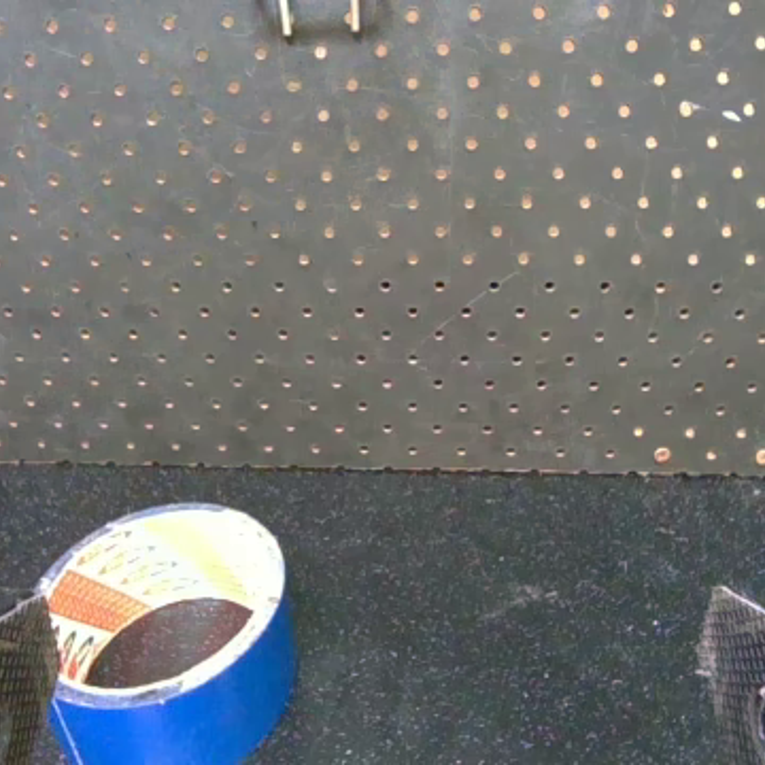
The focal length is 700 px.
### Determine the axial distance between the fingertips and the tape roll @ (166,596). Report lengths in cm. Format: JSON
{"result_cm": 14.5}

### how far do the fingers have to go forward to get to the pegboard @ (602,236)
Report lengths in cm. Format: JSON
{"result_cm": 23.3}

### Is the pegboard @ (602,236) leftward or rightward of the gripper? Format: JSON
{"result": "right"}

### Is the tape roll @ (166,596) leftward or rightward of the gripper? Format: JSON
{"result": "left"}

